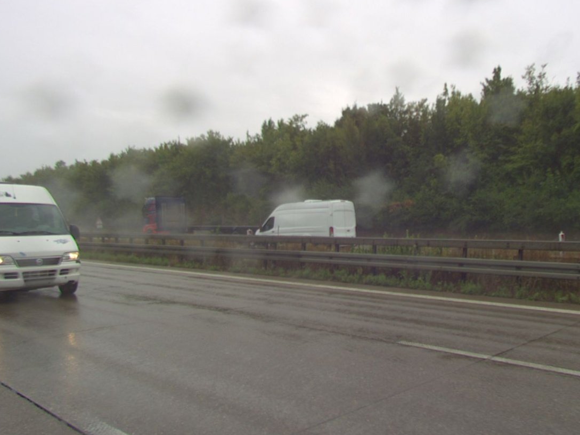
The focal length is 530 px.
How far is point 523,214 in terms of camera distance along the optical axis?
3473 cm

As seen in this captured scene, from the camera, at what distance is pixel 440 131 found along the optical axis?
4348 centimetres

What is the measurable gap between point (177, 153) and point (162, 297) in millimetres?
69099

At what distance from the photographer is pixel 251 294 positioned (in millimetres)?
12044

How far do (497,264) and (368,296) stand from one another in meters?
2.78

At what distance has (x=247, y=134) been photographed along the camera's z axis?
67655 millimetres

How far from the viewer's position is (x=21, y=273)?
12.7 metres

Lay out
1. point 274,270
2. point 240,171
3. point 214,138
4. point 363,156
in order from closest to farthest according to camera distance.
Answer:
point 274,270 < point 363,156 < point 240,171 < point 214,138

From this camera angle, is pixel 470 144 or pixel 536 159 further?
pixel 470 144

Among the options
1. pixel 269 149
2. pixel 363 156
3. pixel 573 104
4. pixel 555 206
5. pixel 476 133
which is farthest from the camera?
pixel 269 149

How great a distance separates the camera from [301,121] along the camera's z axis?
58195 mm

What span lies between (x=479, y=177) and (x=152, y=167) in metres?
52.0

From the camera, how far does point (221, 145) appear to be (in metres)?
65.2

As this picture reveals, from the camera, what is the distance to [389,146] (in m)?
45.8

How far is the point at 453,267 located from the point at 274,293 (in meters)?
4.12

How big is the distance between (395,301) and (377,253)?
338cm

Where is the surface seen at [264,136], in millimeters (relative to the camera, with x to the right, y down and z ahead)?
(-3114, -9880, 67483)

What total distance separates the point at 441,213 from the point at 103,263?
25651 mm

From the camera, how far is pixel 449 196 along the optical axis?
4039 cm

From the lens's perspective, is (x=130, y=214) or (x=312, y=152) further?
(x=130, y=214)

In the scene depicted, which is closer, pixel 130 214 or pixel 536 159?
pixel 536 159

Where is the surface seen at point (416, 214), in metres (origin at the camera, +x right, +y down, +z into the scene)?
(9.91, -0.19, 40.91)

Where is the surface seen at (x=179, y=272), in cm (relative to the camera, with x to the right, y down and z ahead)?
(-372, 183, 1858)
